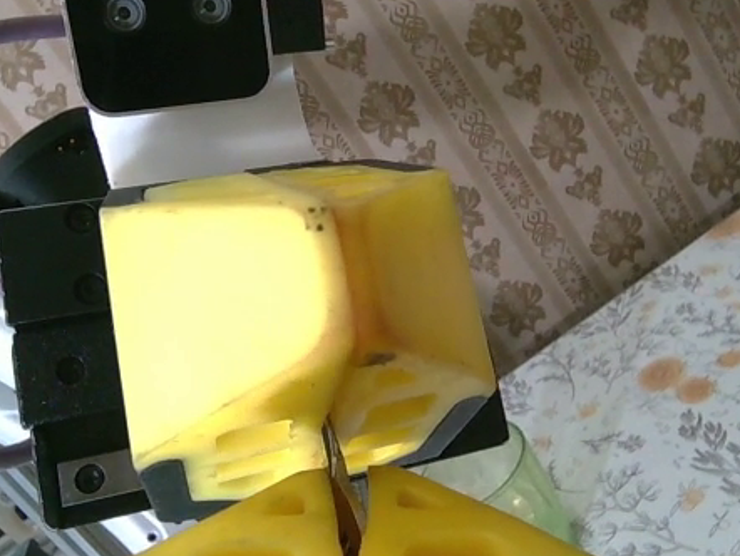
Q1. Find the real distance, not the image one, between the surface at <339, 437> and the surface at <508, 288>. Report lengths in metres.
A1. 0.684 metres

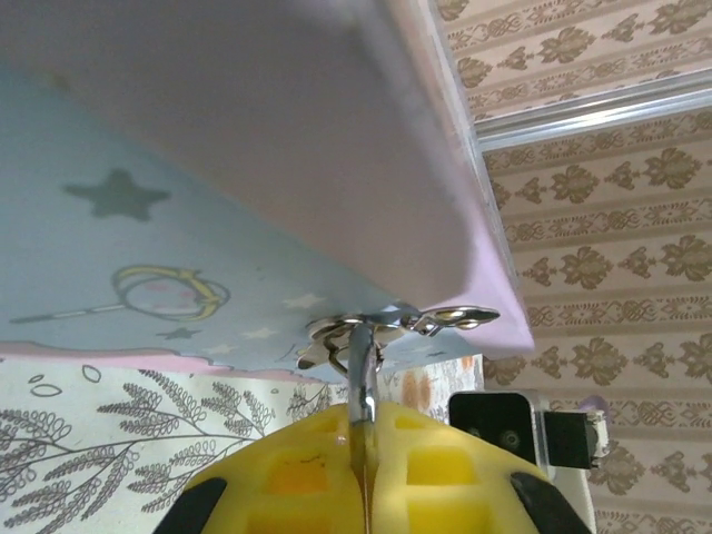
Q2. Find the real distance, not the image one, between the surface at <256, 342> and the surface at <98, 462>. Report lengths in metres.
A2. 0.046 metres

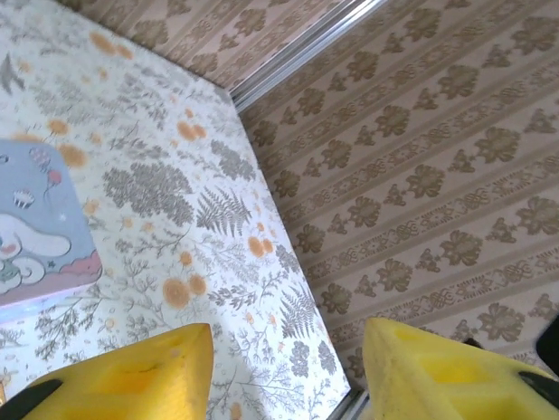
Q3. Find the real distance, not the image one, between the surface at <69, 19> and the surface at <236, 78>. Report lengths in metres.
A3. 0.392 metres

